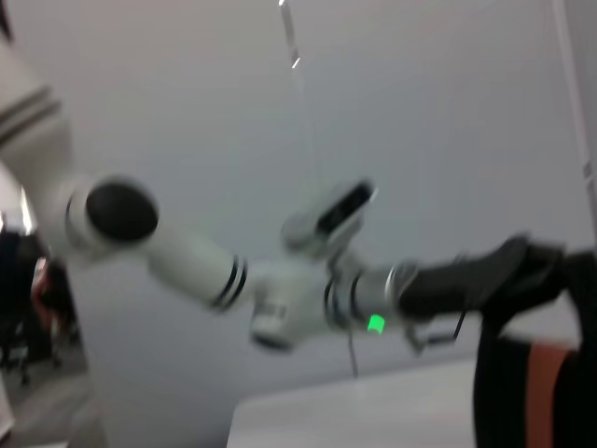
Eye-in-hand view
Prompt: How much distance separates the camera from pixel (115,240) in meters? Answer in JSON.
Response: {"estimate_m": 0.461}

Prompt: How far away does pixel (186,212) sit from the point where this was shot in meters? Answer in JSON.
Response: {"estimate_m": 0.827}

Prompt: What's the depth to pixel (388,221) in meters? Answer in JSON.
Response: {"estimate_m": 0.835}

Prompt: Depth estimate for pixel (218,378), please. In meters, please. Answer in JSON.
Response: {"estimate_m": 0.872}

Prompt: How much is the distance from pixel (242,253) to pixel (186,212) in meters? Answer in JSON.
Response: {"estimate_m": 0.101}

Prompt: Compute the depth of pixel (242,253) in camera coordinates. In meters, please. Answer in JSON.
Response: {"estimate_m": 0.836}

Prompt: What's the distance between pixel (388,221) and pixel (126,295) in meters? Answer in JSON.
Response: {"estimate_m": 0.410}

